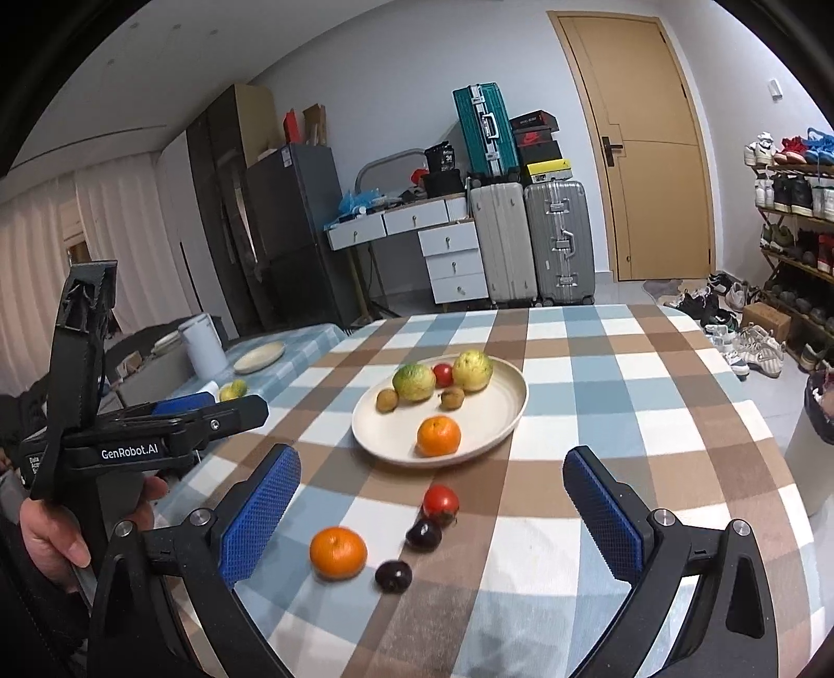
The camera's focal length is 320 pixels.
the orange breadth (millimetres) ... 42
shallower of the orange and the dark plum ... dark plum
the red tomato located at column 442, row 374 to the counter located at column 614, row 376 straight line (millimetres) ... 218
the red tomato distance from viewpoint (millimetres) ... 402
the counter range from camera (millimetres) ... 348
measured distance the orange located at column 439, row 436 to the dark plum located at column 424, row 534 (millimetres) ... 97
